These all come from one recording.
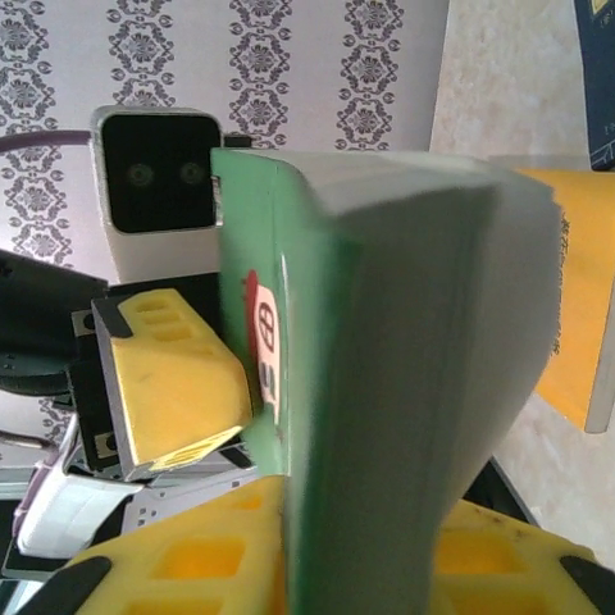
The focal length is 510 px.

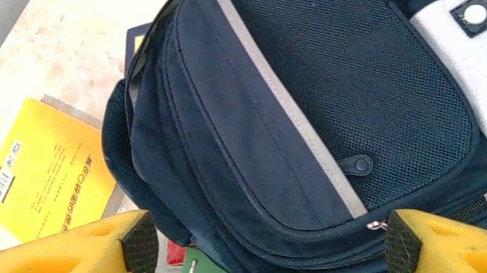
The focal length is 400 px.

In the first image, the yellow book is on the right.
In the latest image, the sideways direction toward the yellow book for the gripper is left.
